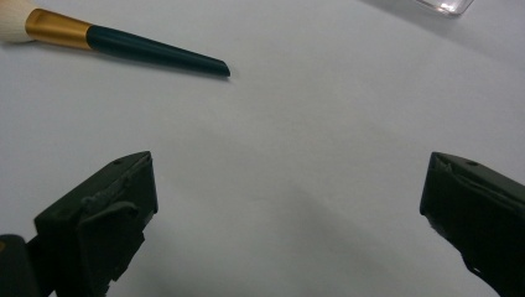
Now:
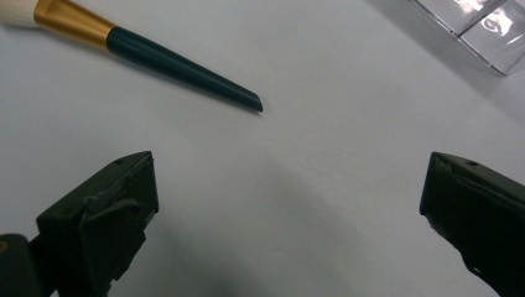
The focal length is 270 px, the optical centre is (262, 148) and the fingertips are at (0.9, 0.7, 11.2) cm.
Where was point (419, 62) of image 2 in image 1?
[372, 18]
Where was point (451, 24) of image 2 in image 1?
out of view
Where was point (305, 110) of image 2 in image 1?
[271, 71]
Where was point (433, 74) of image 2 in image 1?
[388, 25]
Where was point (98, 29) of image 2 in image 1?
[78, 29]
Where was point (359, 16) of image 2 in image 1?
out of view
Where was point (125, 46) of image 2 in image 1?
[104, 39]
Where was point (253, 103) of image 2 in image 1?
[220, 68]
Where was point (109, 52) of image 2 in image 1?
[91, 49]
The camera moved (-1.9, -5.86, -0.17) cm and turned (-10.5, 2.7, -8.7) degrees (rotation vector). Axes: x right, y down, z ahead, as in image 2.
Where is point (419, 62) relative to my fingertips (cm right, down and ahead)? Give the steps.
Same point in image 1: (372, 18)
Lens distortion: small
With the camera's turn undone = (372, 18) rotated by (10.5, -2.7, 8.7) degrees = (392, -26)
Disparity in y = -26 - 62 = -88 px
Pixels from centre = -26 - 148 = -174 px
Depth = (focal length × move down - pixels from centre × move ahead) / disparity = (270 × (-5.86) - (-174) × (-0.17)) / (-88) = (-1582.2 - 29.58) / (-88) = -1611.78 / (-88) = 18.3 cm
Right of the camera ≈ 10.8 cm
Down from the camera ≈ -5.9 cm
Offset = (right, down, depth) - fingertips = (10.8, -5.9, 18.3) - (0.9, 0.7, 11.2) = (9.9, -6.6, 7.1) cm
If I closed now, would that point be between the fingertips? no
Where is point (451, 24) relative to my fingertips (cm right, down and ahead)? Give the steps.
Same point in image 1: out of view, so can't triangulate
Depth ≈ 18.3 cm
Right of the camera ≈ 13.0 cm
Down from the camera ≈ -8.5 cm
Offset = (right, down, depth) - fingertips = (13.0, -8.5, 18.3) - (0.9, 0.7, 11.2) = (12.1, -9.2, 7.1) cm
If I closed now, would that point be between the fingertips? no
